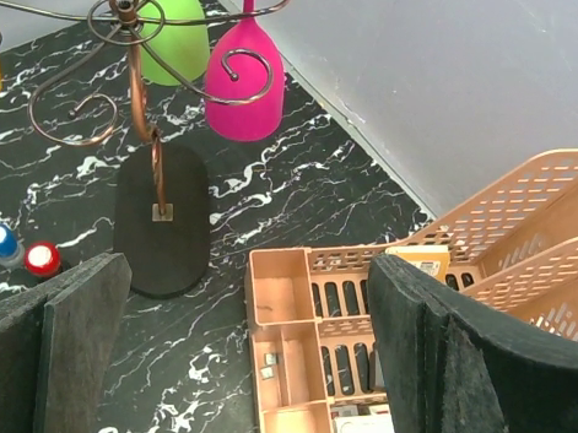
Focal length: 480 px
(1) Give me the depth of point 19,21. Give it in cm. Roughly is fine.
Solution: 73 centimeters.
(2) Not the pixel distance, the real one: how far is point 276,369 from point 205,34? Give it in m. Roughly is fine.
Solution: 0.38 meters.
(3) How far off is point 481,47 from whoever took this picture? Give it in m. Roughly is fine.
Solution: 0.54 meters.
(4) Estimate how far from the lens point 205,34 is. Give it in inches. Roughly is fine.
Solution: 20 inches.
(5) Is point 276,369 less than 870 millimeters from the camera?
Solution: Yes.
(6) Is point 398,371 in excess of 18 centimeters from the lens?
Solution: No.
